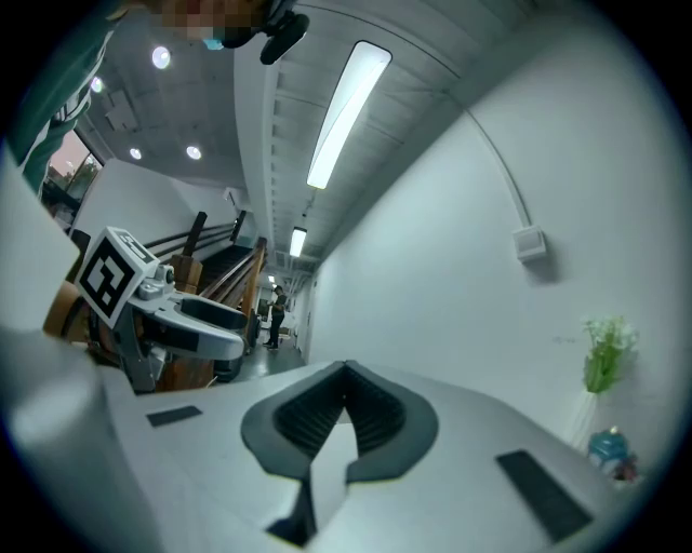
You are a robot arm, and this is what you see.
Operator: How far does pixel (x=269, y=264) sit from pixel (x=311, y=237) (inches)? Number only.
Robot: 56.6
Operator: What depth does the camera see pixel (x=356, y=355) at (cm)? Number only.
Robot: 122.4
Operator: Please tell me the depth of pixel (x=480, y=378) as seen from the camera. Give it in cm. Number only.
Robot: 39.1
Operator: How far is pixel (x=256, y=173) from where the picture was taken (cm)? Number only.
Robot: 140.4
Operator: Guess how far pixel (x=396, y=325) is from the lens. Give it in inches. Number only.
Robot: 34.4
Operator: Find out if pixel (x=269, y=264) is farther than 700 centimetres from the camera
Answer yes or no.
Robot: No
